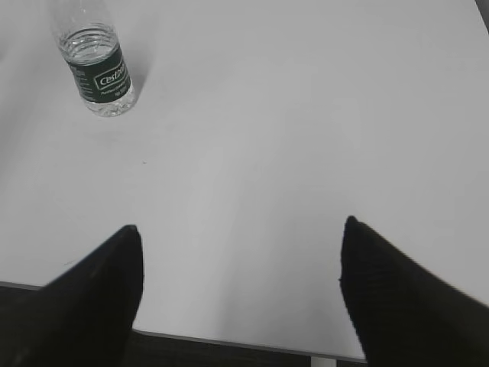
how much left or right till im lined up with the bottle
(in inches) Format: JSON Positive means right.
=> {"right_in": -5.3}
How far should the end effector advance along its axis to be level with the bottle (inches)? Format: JSON
=> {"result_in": 11.1}
